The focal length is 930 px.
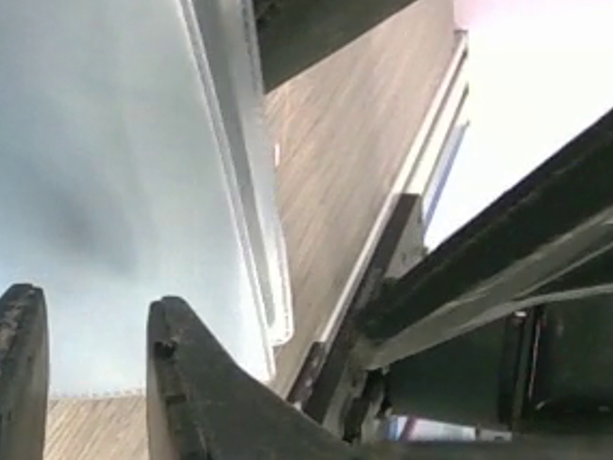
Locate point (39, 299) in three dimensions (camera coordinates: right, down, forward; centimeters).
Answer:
(-3.9, 1.0, 13.3)

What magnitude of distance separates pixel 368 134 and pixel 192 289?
0.32m

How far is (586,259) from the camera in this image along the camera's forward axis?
14.5 centimetres

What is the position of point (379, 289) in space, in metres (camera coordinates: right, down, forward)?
(0.033, 0.028, 0.473)

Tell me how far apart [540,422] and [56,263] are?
309 millimetres

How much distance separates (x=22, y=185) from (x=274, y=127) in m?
0.20

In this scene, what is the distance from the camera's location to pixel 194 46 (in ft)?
0.42

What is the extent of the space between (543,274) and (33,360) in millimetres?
71

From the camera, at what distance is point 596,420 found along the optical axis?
0.41 meters

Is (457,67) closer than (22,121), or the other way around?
(22,121)

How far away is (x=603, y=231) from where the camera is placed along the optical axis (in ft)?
0.43

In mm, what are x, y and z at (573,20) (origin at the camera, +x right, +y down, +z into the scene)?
(178, -145, 684)

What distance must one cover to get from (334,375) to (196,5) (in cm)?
29.4

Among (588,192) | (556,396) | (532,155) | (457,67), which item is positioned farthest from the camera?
(532,155)

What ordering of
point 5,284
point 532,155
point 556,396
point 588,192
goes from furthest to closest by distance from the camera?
point 532,155, point 556,396, point 5,284, point 588,192

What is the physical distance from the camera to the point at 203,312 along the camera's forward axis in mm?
152

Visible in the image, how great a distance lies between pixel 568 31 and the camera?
690 mm

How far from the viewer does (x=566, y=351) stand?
0.41 metres

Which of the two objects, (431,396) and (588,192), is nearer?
(588,192)

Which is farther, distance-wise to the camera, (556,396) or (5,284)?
(556,396)

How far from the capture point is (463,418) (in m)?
0.44

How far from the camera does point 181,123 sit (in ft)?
0.44

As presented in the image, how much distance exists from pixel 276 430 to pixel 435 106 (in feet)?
1.76
